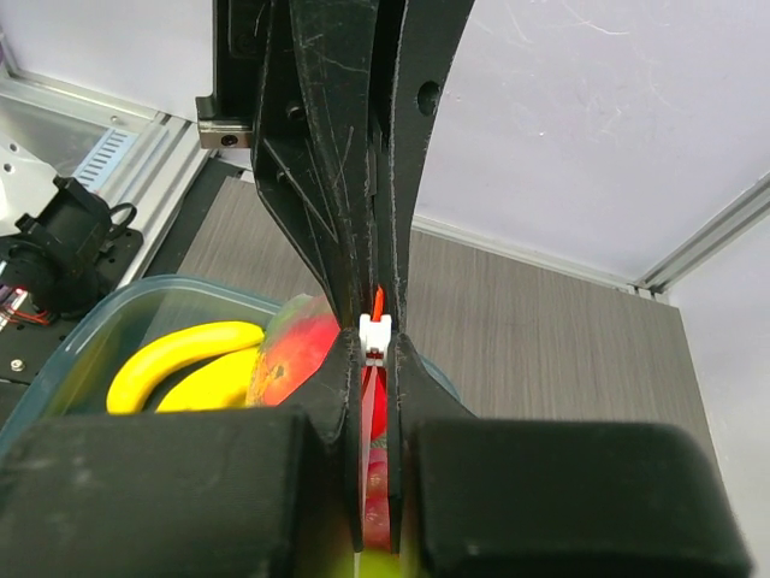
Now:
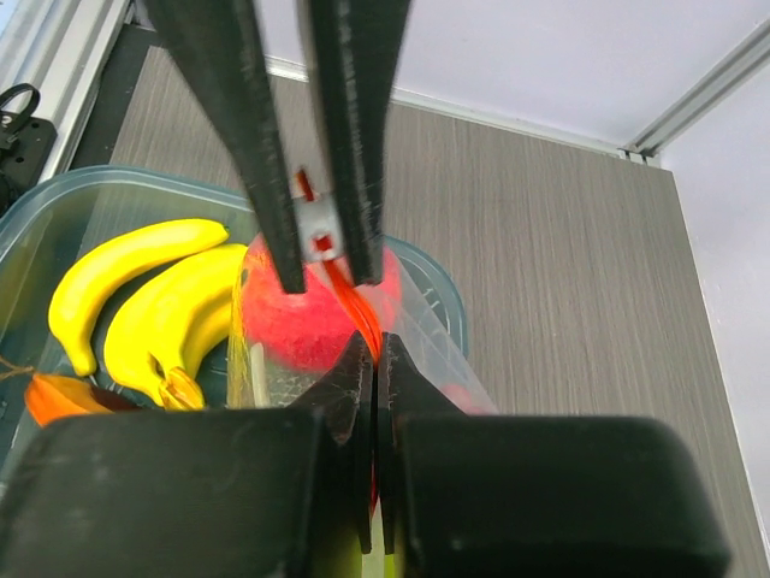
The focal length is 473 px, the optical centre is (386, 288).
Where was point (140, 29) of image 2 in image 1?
[221, 162]
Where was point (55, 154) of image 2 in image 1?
[137, 261]
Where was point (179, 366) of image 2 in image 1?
hidden
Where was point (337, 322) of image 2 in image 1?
hidden
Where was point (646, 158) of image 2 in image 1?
[655, 294]
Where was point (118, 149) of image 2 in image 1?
[188, 258]
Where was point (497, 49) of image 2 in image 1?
[515, 194]
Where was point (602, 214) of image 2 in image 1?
[609, 344]
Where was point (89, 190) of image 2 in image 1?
[158, 294]
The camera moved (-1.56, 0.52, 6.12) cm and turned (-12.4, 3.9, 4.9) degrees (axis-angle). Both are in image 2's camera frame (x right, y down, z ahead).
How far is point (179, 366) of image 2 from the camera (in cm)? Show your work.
Match in image 1: hidden, so can't triangulate
Estimated depth: about 30.7 cm
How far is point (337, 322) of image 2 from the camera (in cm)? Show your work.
Match in image 1: hidden, so can't triangulate
Estimated depth: about 19.9 cm
